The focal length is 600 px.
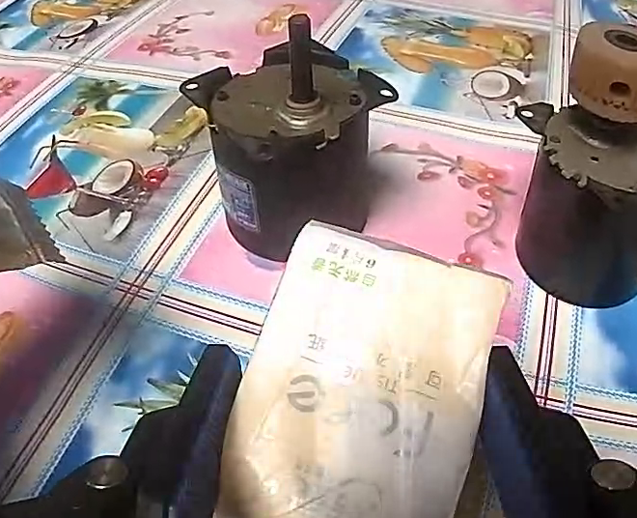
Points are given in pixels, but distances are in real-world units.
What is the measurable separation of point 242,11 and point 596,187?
1.000 feet

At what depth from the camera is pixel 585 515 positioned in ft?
0.231

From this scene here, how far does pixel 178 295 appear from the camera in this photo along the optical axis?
21.9 cm

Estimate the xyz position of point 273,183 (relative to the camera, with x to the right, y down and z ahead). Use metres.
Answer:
(-0.015, -0.025, 0.199)

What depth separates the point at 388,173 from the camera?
263 millimetres

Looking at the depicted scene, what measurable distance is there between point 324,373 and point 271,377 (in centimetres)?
1.0

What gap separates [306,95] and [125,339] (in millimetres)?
108

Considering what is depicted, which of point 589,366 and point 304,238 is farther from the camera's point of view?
point 589,366

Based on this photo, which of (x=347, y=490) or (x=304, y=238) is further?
(x=304, y=238)

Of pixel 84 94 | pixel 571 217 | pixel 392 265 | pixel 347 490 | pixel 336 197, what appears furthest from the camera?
pixel 84 94

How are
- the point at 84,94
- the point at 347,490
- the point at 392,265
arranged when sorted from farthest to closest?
the point at 84,94 > the point at 392,265 > the point at 347,490

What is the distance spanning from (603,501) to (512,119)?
0.254 m

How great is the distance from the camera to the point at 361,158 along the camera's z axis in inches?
8.32

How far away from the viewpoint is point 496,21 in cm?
37.6

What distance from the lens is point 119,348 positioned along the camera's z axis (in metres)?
0.204

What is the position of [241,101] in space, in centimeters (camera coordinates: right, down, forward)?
(-2.8, -5.6, 20.6)

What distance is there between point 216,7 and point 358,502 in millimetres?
391

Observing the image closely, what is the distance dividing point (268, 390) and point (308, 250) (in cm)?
3.1

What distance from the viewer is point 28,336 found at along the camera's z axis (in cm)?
20.7

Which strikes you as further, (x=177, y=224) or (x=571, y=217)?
(x=177, y=224)

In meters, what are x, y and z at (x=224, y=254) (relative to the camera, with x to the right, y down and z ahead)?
(-0.037, -0.001, 0.232)

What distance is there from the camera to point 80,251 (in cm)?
23.7

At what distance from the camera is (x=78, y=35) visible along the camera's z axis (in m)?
0.387
